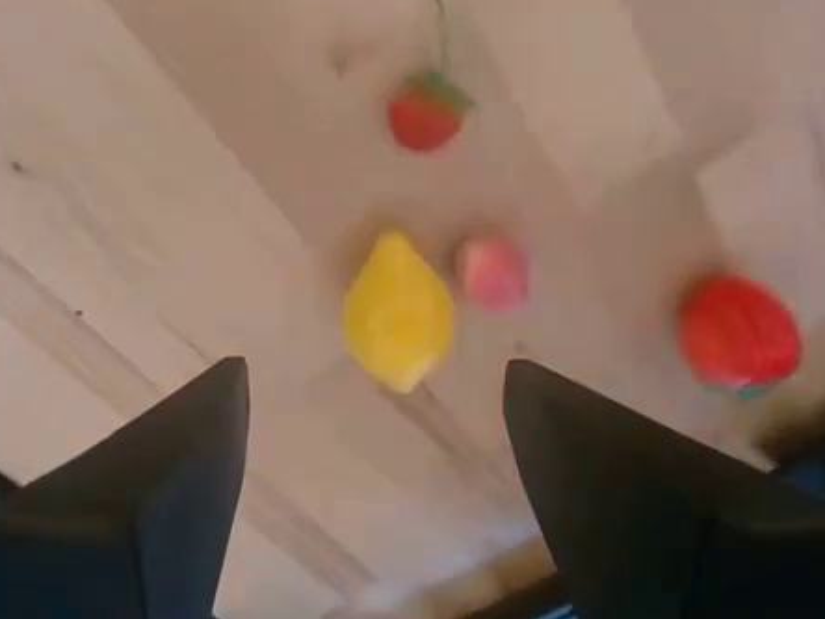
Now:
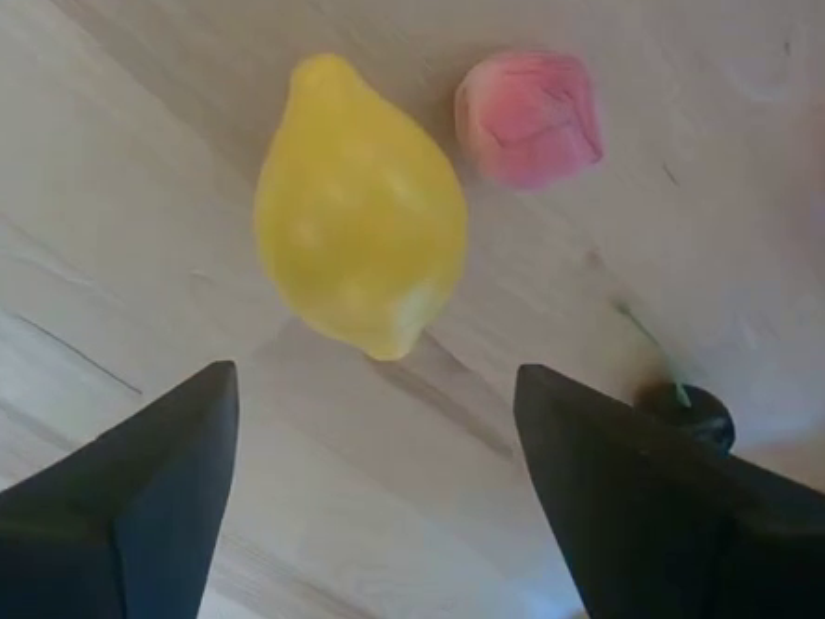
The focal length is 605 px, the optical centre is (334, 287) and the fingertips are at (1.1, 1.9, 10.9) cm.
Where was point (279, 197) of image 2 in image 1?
[361, 301]
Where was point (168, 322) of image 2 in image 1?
[263, 351]
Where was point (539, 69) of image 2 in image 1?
[503, 254]
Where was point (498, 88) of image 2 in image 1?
[481, 260]
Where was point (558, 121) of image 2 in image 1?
[509, 281]
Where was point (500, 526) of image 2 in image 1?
[445, 509]
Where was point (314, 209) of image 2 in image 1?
[380, 310]
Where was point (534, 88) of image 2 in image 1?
[499, 263]
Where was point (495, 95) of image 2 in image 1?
[479, 264]
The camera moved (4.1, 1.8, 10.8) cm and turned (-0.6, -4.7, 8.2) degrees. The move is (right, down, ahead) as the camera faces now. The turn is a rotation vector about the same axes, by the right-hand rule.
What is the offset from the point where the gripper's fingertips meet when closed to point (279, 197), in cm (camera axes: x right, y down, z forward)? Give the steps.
Match in image 1: (361, 301)
Lens distortion: small
Without the rotation = (361, 301) rotated by (0.6, 4.7, -8.2) degrees = (412, 287)
Disparity in x = 412 - 279 = 133 px
Pixels from centre = 412 - 334 = 78 px
Depth = (focal length · move right - pixels from centre · move ahead) / disparity = (605 · 4.1 - 78 · 10.8) / 133 = (2480.5 - 842.4) / 133 = 1638.1 / 133 = 12.3 cm
Right of the camera = (x - centre x) · depth / focal length = (279 - 334) · 12.3 / 605 = -1.1 cm
Down from the camera = (y - centre y) · depth / focal length = (197 - 287) · 12.3 / 605 = -1.8 cm
From the fingertips = (right, down, depth) - fingertips = (-1.1, -1.8, 12.3) - (1.1, 1.9, 10.9) = (-2.2, -3.7, 1.4) cm
Would closing now pinch that exact spot? no
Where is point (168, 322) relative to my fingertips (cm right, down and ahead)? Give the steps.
Match in image 1: (263, 351)
Lens distortion: small
Without the rotation = (263, 351) rotated by (0.6, 4.7, -8.2) degrees = (322, 350)
Disparity in x = 322 - 168 = 154 px
Pixels from centre = 322 - 334 = -12 px
Depth = (focal length · move right - pixels from centre · move ahead) / disparity = (605 · 4.1 - (-12) · 10.8) / 154 = (2480.5 - (-129.6)) / 154 = 2610.1 / 154 = 16.9 cm
Right of the camera = (x - centre x) · depth / focal length = (168 - 334) · 16.9 / 605 = -4.6 cm
Down from the camera = (y - centre y) · depth / focal length = (322 - 287) · 16.9 / 605 = 1.0 cm
From the fingertips = (right, down, depth) - fingertips = (-4.6, 1.0, 16.9) - (1.1, 1.9, 10.9) = (-5.7, -0.9, 6.0) cm
Would closing now pinch that exact spot? no
